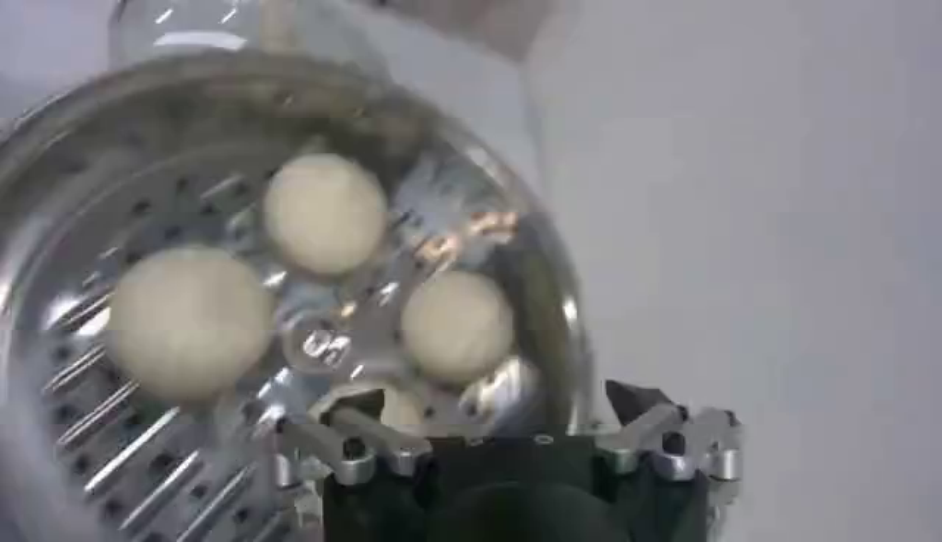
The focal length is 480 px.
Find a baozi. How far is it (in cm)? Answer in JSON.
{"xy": [327, 211], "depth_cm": 27.1}
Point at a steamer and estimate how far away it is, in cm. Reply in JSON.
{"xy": [59, 162], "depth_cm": 21.6}
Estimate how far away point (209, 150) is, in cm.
29.9
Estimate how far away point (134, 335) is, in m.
0.212
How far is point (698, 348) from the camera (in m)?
0.443
